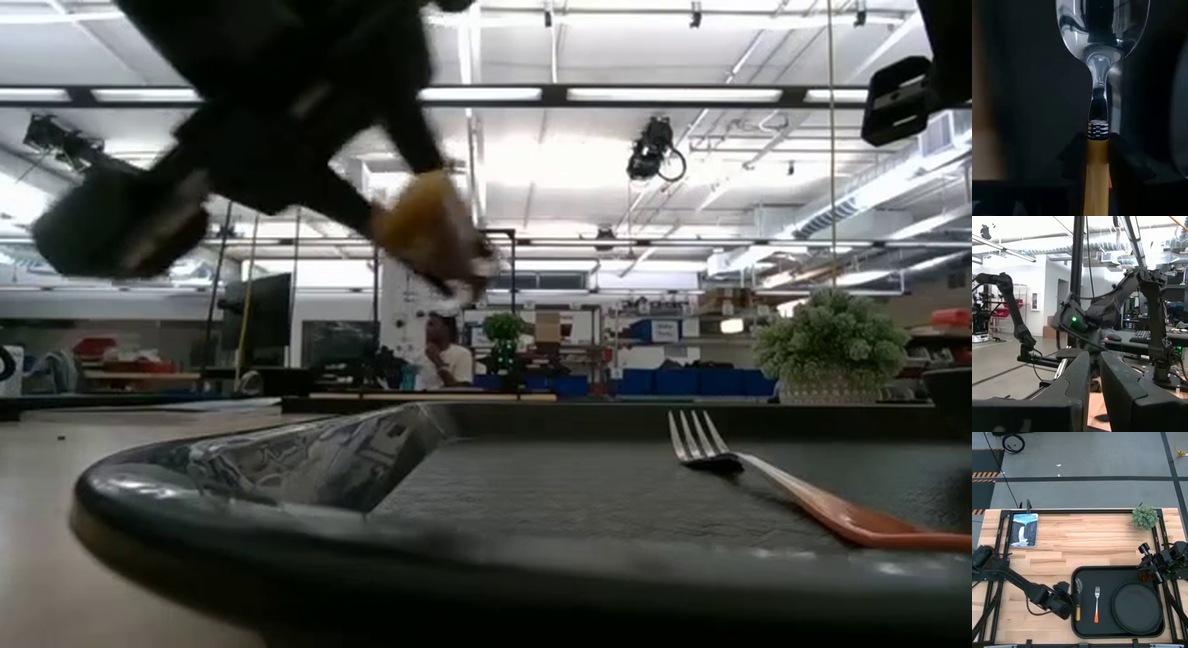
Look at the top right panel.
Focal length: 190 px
What is the depth separation between the silver bowl at column 1101, row 27 and the point at column 1150, row 47, the farther of the two?
(A) 157 millimeters (B) 108 millimeters

A

How far apart are the silver bowl at column 1101, row 27 and the point at column 1050, row 168 in real space, point to point?
(A) 39 millimeters (B) 106 millimeters (C) 54 millimeters (D) 76 millimeters

D

How far does the camera sit from the point at column 1129, row 84?
(A) 238 millimeters (B) 344 millimeters (C) 113 millimeters (D) 164 millimeters

A

Is the point at column 1018, row 83 or the point at column 1104, row 125 the nearer one?
(A) the point at column 1104, row 125 (B) the point at column 1018, row 83

A

the depth at the point at column 1050, row 168?
(A) 13 millimeters (B) 38 millimeters (C) 65 millimeters (D) 23 millimeters

C

does the point at column 1038, row 13 exceed 90 millimeters in distance from the camera
(A) No (B) Yes

B

Distance, the point at column 1038, row 13 to the point at column 1148, row 173?
(A) 140 millimeters (B) 641 millimeters (C) 300 millimeters (D) 1369 millimeters

A

